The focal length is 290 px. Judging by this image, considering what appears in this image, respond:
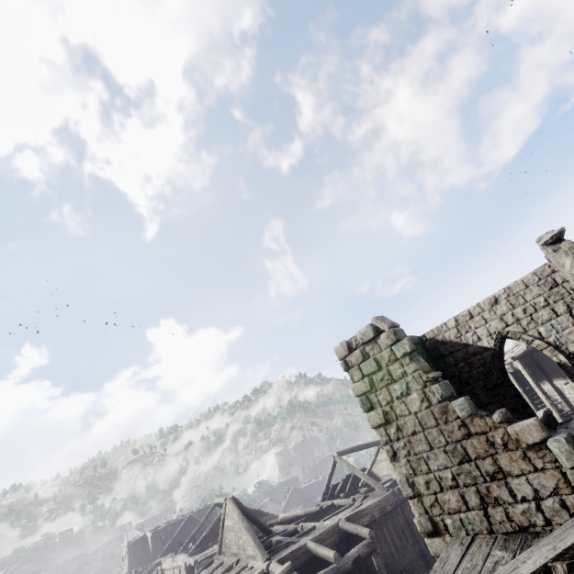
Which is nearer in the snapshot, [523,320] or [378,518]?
[523,320]

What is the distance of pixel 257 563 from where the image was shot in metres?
15.1

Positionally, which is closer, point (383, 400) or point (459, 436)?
point (459, 436)

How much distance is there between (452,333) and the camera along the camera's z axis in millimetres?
11820

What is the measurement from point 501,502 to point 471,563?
1.30 metres

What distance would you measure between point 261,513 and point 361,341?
30.7m

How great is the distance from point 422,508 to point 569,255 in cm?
681

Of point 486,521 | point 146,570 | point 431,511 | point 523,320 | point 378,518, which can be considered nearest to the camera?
point 486,521

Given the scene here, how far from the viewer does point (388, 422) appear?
25.3 feet

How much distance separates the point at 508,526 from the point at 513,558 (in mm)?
888

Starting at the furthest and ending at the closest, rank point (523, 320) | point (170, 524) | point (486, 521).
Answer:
point (170, 524) → point (523, 320) → point (486, 521)

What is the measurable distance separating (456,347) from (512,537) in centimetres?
697

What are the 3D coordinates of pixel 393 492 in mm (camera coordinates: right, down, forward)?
(7084, 13697, 19409)

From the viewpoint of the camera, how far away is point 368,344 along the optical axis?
8.30 metres

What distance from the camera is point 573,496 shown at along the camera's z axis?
203 inches

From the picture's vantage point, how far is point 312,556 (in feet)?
49.6

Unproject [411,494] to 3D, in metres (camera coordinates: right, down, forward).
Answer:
(3.03, 5.04, 7.07)

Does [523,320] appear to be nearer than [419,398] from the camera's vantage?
No

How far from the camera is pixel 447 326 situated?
39.3 feet

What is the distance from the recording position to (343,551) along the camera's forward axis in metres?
15.9

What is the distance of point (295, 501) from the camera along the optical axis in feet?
175

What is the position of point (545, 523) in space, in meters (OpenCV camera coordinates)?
(4.76, 4.38, 5.39)

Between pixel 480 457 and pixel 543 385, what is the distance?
2200 cm
